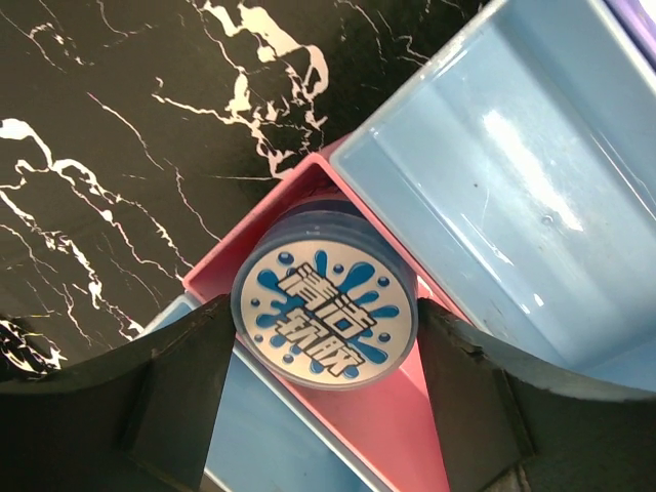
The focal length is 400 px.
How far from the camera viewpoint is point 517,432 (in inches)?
2.70

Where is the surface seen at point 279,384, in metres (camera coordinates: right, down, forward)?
(-0.020, 0.053, 0.157)

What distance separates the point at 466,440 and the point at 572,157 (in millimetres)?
128

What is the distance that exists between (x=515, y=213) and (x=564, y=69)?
2.34 inches

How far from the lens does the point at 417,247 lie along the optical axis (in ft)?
0.41

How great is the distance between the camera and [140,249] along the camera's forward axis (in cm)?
23.9

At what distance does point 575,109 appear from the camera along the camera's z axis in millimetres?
156

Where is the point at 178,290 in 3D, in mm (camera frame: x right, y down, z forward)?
(-92, 25, 244)

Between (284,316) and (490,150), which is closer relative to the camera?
(284,316)

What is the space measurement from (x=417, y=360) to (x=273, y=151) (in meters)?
0.14

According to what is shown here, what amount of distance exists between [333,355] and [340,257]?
0.118 ft

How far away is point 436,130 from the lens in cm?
17.2

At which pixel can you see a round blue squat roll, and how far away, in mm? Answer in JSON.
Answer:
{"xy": [324, 314], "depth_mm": 126}

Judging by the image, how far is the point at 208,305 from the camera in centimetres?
12.5

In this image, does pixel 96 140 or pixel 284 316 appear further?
pixel 96 140

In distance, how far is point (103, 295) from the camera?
0.26m

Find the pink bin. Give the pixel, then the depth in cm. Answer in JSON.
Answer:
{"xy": [410, 431], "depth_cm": 19.7}

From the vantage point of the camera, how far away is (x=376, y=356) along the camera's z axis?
0.428 ft

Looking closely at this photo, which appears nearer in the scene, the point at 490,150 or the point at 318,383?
the point at 318,383
